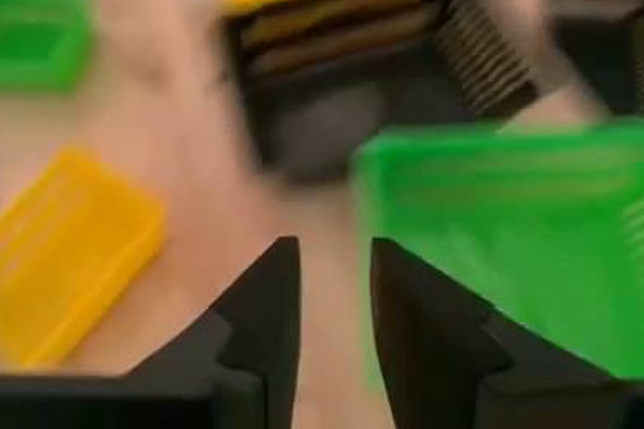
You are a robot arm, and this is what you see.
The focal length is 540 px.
| the yellow basket at (27, 291) alignment move from the gripper axis | left: 0.237 m / down: 0.209 m |
| the black basket at (367, 57) left-right relation to gripper | right |
| the black basket at (367, 57) depth along approach from fingertips | 0.261 m |
